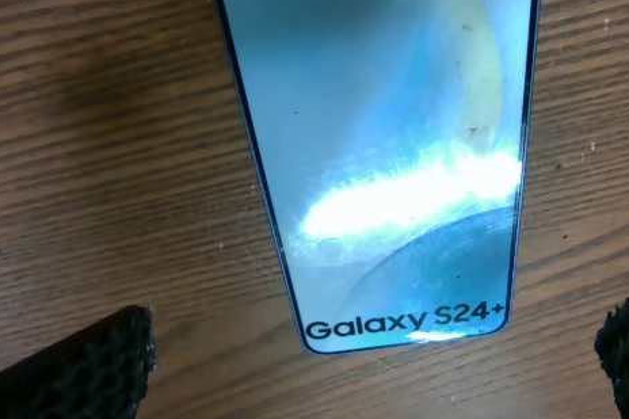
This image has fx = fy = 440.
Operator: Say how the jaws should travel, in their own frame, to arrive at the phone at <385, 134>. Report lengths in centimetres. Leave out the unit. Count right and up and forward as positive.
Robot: 0.6, 3.0, 4.0
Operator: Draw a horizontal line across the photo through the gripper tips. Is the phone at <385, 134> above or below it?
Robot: above
